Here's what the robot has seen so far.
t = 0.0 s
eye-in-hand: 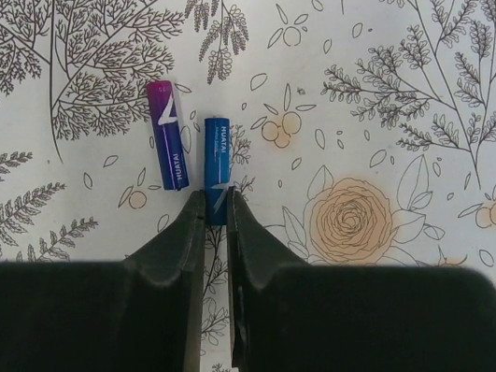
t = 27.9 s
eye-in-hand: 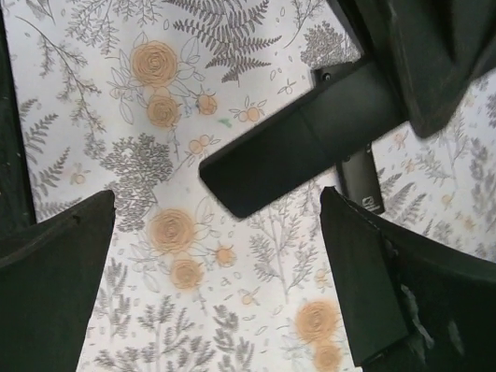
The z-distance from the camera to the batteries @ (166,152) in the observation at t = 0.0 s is 5.7 inches.
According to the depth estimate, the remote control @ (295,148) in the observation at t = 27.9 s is 6.7 inches from the camera.
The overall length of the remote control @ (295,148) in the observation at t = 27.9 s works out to 3.6 inches.
